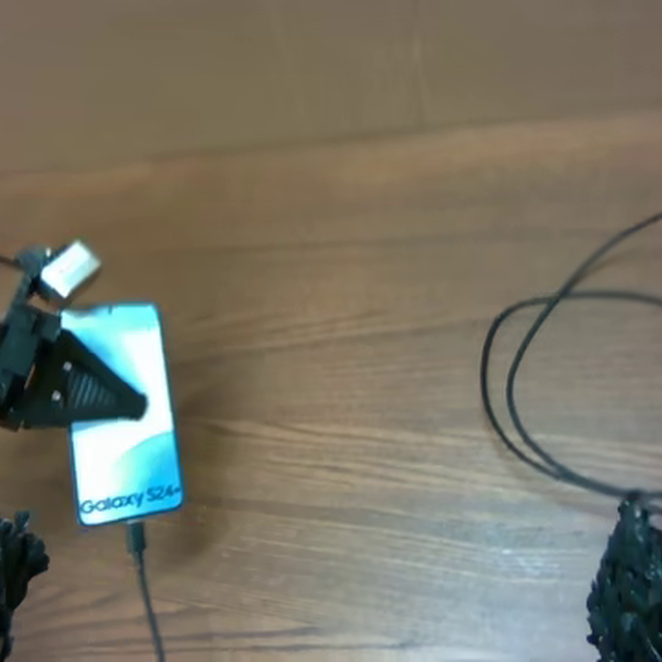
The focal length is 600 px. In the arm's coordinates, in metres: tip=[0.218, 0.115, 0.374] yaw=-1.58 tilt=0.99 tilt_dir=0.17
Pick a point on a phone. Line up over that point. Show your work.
Phone: pixel (125, 453)
Going straight down, the gripper lands at: (461, 650)
Error right in the picture ≈ -0.212 m
Error up in the picture ≈ 0.120 m
Picture right, in the arm's axes = (cos(yaw), sin(yaw)) = (cos(-1.58), sin(-1.58)) = (-0.009, -1.000)
Picture up, in the arm's axes = (-sin(yaw), cos(yaw)) = (1.000, -0.009)
Move = error right × picture right + error up × picture up = -0.212 × (-0.009, -1.000) + 0.120 × (1.000, -0.009) = (0.122, 0.211) m
Target = tip + move = (0.218, 0.115) + (0.122, 0.211) = (0.340, 0.326) m
Length of the move = √(0.122² + 0.211²) = 0.244 m
Lined up before moving (within 0.02 m)? 0.244 ≥ 0.02, so no
